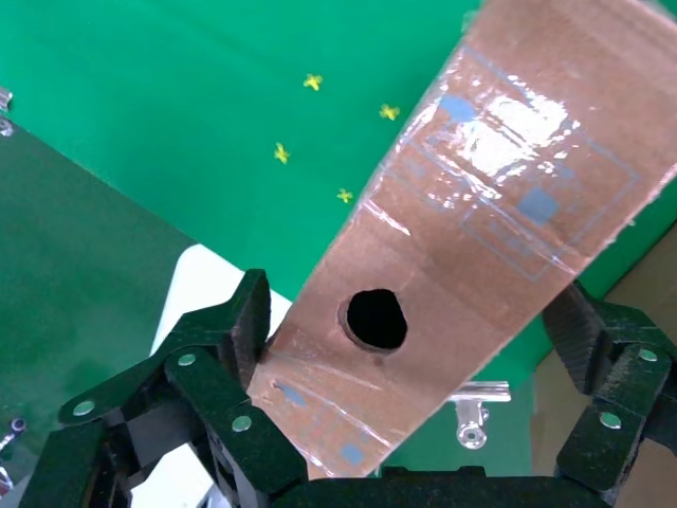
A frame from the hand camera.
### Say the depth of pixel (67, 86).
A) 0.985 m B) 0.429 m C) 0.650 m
B)

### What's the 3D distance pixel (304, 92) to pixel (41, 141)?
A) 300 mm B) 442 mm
A)

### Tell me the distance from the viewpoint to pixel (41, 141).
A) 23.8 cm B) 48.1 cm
B)

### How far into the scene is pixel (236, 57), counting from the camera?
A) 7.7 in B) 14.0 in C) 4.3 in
B)

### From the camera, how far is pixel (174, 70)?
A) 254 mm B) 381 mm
B)

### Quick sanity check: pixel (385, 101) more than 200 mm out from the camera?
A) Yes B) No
A)

